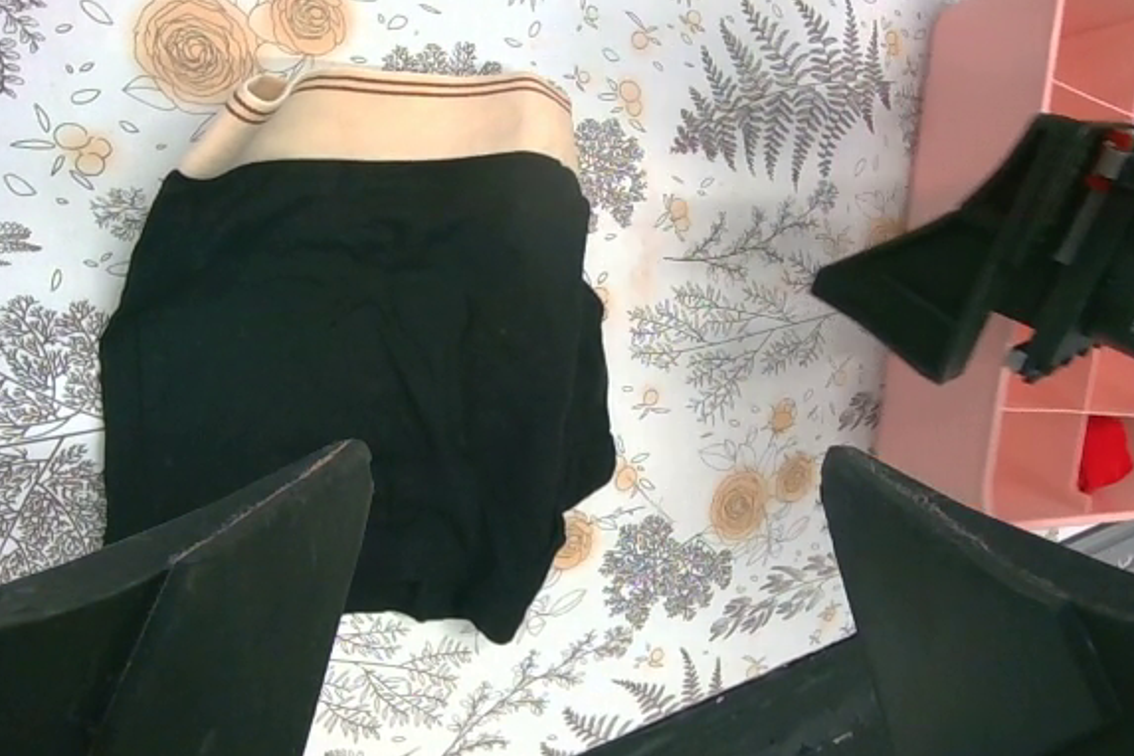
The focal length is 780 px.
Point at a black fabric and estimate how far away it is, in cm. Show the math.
Pixel: (404, 309)
Edges: (106, 409), (605, 395)
Apparent span = √((605 - 106)² + (409 - 395)²) = 499 px
Real span ≈ 19.7 cm
Distance from the camera = focal length × real span / apparent span = 780 × 19.7 / 499 = 30.8 cm
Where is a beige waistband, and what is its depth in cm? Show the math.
Pixel: (351, 111)
Edges: (376, 71), (377, 158)
Apparent span = √((377 - 376)² + (158 - 71)²) = 87 px
Real span ≈ 3.2 cm
Distance from the camera = focal length × real span / apparent span = 780 × 3.2 / 87 = 28.7 cm
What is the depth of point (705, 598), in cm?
42.3
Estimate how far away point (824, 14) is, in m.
0.411
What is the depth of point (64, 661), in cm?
6.6
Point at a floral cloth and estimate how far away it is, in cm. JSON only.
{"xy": [733, 48], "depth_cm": 38.4}
